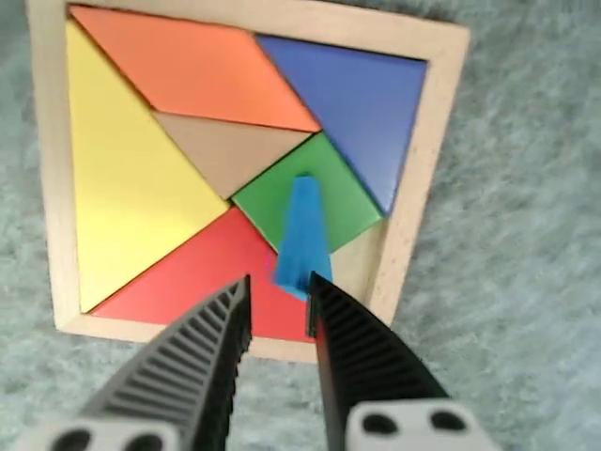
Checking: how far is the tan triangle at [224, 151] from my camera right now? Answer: ~12.4 centimeters
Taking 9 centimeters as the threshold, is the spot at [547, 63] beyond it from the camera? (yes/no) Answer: yes
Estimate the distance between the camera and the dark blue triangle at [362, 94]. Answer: ~11.9 centimeters
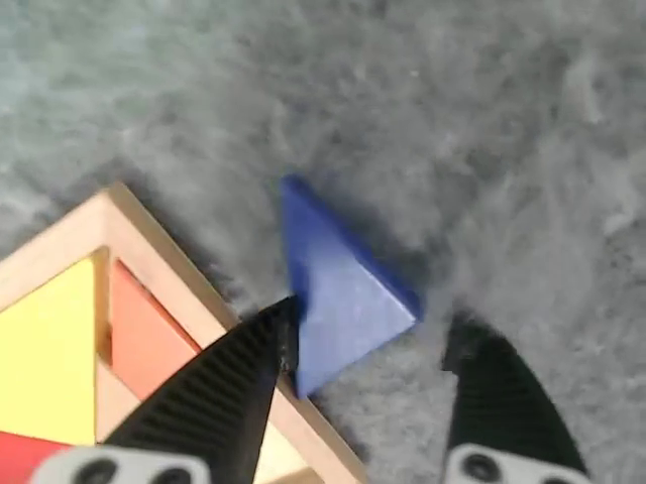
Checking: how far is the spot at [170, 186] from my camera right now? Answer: ~12.0 centimeters
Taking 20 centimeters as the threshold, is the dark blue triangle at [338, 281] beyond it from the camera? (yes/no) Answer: no
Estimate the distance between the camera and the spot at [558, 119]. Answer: ~10.6 centimeters
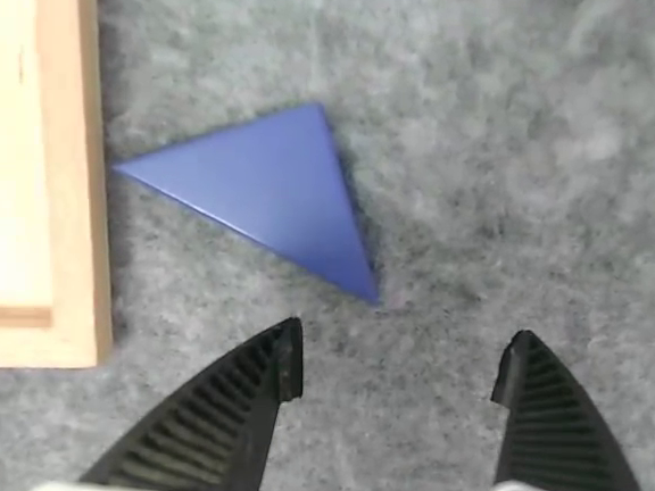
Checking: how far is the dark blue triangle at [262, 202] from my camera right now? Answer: ~11.8 centimeters
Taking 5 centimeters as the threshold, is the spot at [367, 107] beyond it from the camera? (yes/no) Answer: yes
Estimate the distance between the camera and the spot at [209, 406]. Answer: ~9.4 centimeters
